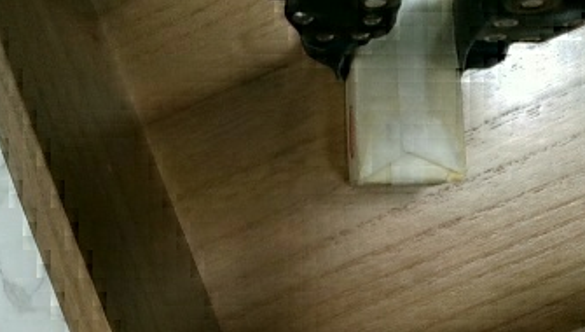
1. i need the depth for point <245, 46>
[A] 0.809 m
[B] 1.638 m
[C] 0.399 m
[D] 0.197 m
[D] 0.197 m
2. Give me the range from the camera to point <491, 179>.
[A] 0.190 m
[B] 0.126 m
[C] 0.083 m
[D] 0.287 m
[A] 0.190 m
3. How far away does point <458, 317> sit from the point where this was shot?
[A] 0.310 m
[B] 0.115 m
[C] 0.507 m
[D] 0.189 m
[D] 0.189 m
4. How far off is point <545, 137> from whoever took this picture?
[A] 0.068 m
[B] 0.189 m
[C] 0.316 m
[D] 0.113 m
[B] 0.189 m
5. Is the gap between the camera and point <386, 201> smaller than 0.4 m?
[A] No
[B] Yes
[B] Yes
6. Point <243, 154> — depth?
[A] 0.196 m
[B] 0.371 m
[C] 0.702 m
[A] 0.196 m
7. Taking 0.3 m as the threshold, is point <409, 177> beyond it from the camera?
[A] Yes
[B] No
[B] No
